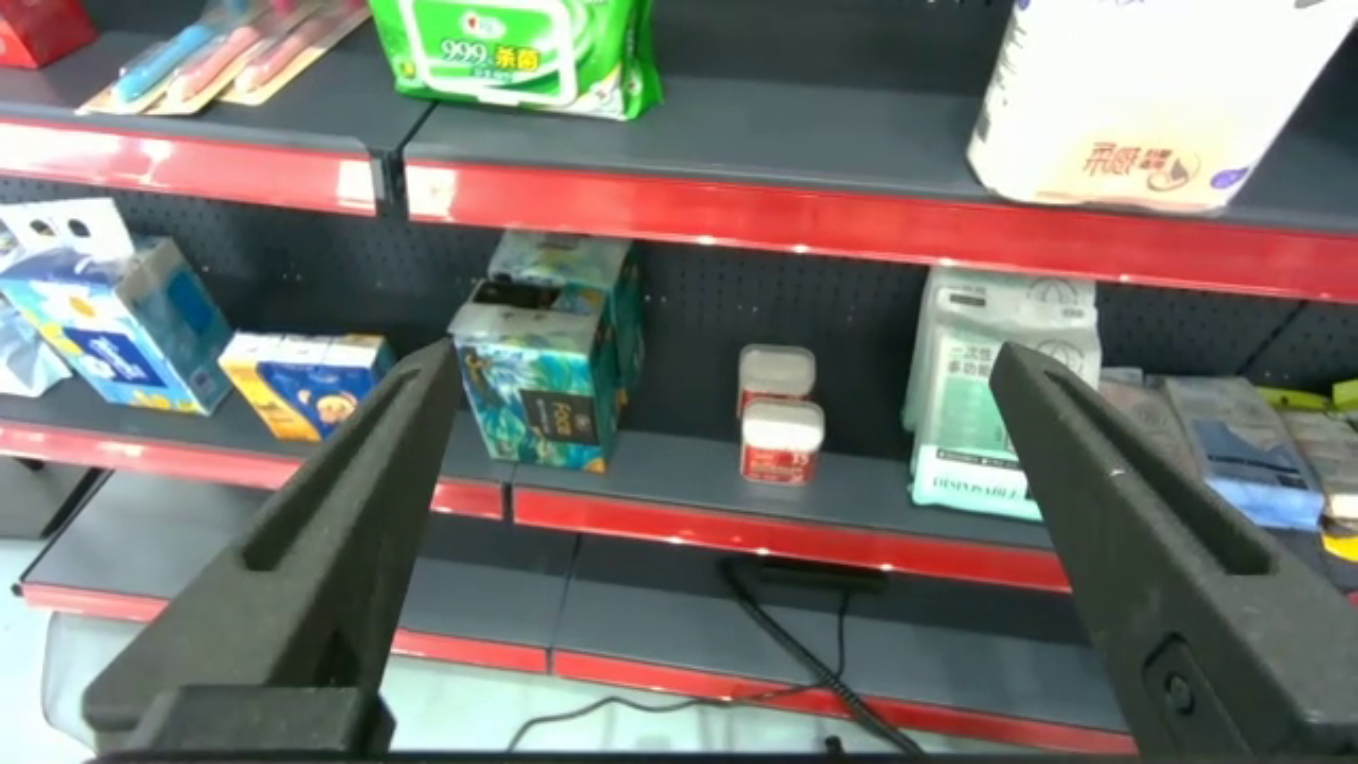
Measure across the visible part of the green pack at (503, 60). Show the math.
True size ≈ 17.9 cm
Edges: (389, 60), (652, 60)
Size in the image = 652 - 389 = 263 px
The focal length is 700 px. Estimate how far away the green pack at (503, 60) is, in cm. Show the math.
Depth = focal length · true size / size in the image = 700 · 17.9 / 263 = 47.6 cm
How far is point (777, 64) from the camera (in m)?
0.55
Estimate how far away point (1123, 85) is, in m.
0.37
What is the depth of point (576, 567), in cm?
103.7
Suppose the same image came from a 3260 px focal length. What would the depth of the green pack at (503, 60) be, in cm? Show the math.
Depth = focal length · true size / size in the image = 3260 · 17.9 / 263 = 221.9 cm
